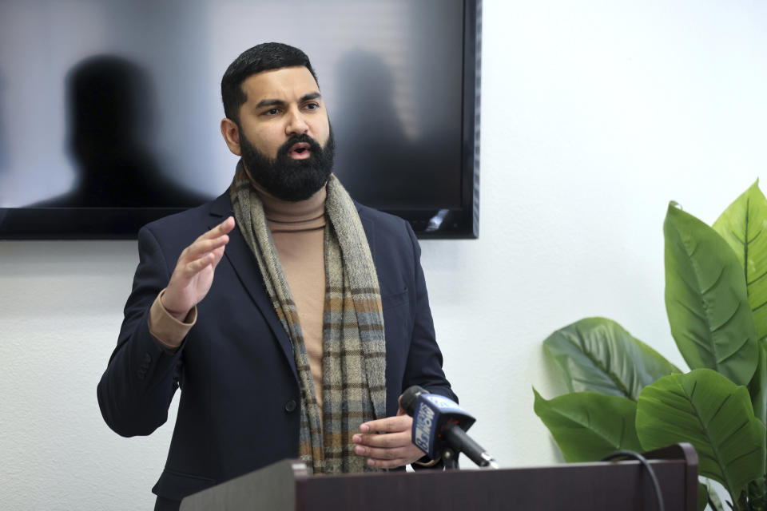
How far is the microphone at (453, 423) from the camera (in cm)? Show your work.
Edge pixels: (402, 394), (496, 467)
True size parallel to the image plane ≈ 14.3 cm
Size in the image = sqrt((496 - 402)^2 + (467 - 394)^2) = 119 px
Focal length ≈ 2020 px
Distance from the camera = focal length * true size / size in the image = 2020 * 14.3 / 119 = 242.7 cm
